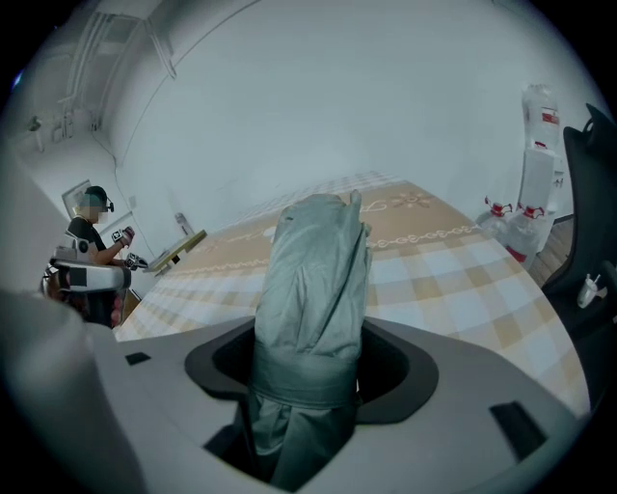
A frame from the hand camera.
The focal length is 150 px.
### For this image, determine the depth of the spot at [315, 180]. Round it.
About 0.85m

### For this image, determine the depth of the umbrella at [313, 290]. Round it.
About 0.08m

### For this image, determine the depth of the spot at [347, 193]. Round it.
About 0.49m

### For this image, determine the depth of the spot at [177, 287]. Round it.
About 0.35m

### For this image, determine the depth of the spot at [406, 266]. Round it.
About 0.17m

### For this image, determine the depth of the spot at [417, 130]. Round it.
About 0.56m

### Give me the range from the camera to the spot at [221, 251]. Round it.
About 0.45m

